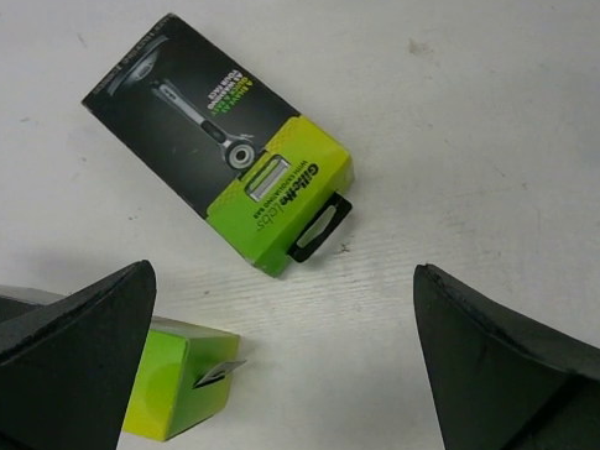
**Question:** How far from the camera would you say the surface at [46, 289] is?
**Answer:** About 38.6 cm

**Question:** The surface at [454, 208] is how far from the camera?
**Answer:** About 35.1 cm

**Question:** Camera-to-surface at [235, 335] range?
**Answer:** About 34.9 cm

**Question:** the surface at [514, 283] vs the surface at [58, 168], which is further away
**Answer:** The surface at [58, 168]

**Question:** Next, the distance between the surface at [46, 289] and the surface at [514, 283].
**Answer:** About 35.3 cm

**Question:** Find the depth of the surface at [509, 61].
**Answer:** About 36.7 cm

